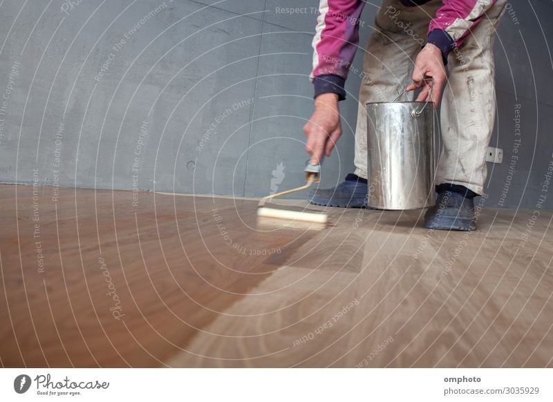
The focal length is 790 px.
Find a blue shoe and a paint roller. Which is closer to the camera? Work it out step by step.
Blue shoe: at (343, 194), depth ~ 224.4 cm
Paint roller: at (294, 214), depth ~ 187.0 cm
Comparison: 187.0 < 224.4
Answer: paint roller
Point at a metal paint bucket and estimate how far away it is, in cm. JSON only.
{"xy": [401, 155], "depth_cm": 179.5}
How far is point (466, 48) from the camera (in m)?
1.899
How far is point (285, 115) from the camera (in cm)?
275.4
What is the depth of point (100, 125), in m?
2.500
